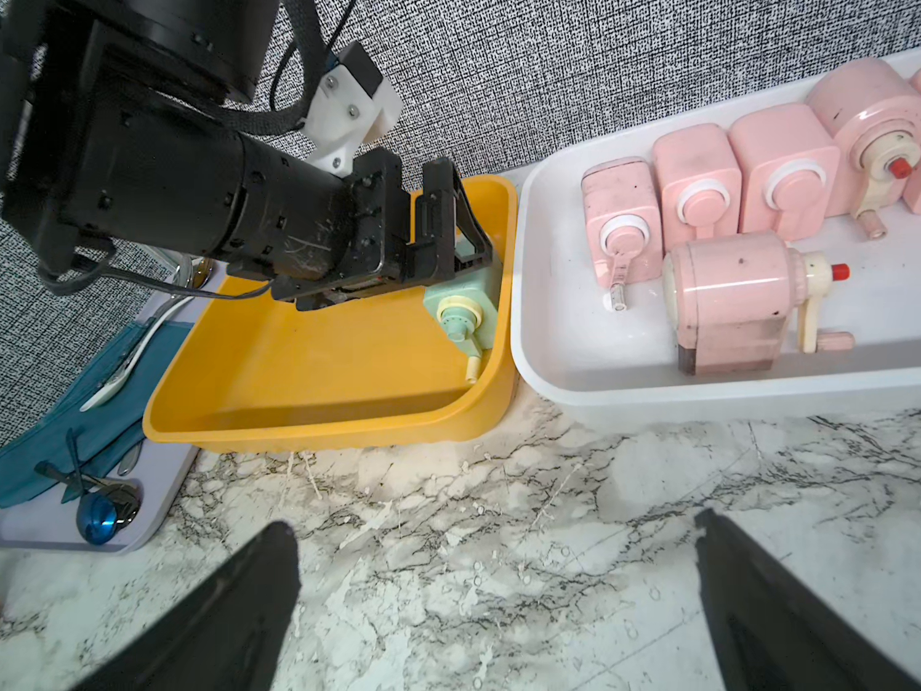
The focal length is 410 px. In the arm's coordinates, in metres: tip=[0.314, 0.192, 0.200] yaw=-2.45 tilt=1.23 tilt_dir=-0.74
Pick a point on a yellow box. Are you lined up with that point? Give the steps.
Yellow box: at (278, 378)
Spot straight below the gripper: (619, 646)
Error right in the image ≈ -0.333 m
Error up in the image ≈ 0.234 m
Image right, in the arm's axes = (cos(yaw), sin(yaw)) = (cos(-2.45), sin(-2.45)) = (-0.770, -0.638)
Image up, in the arm's axes = (-sin(yaw), cos(yaw)) = (0.638, -0.770)
Move = error right × image right + error up × image up = -0.333 × (-0.770, -0.638) + 0.234 × (0.638, -0.770) = (0.406, 0.032) m
Goal = tip + move = (0.314, 0.192) + (0.406, 0.032) = (0.720, 0.224) m
Distance to move = √(0.406² + 0.032²) = 0.407 m
Lined up (within 0.02 m)? 0.407 ≥ 0.02, so no
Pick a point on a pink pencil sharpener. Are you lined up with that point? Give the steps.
Pink pencil sharpener: at (787, 152)
Spot straight below the gripper: (619, 646)
Error right in the image ≈ 0.171 m
Error up in the image ≈ 0.239 m
Image right, in the arm's axes = (cos(yaw), sin(yaw)) = (cos(-2.45), sin(-2.45)) = (-0.770, -0.638)
Image up, in the arm's axes = (-sin(yaw), cos(yaw)) = (0.638, -0.770)
Move = error right × image right + error up × image up = 0.171 × (-0.770, -0.638) + 0.239 × (0.638, -0.770) = (0.021, -0.293) m
Goal = tip + move = (0.314, 0.192) + (0.021, -0.293) = (0.335, -0.101) m
Distance to move = √(0.021² + (-0.293)²) = 0.294 m
Lined up (within 0.02 m)? 0.294 ≥ 0.02, so no
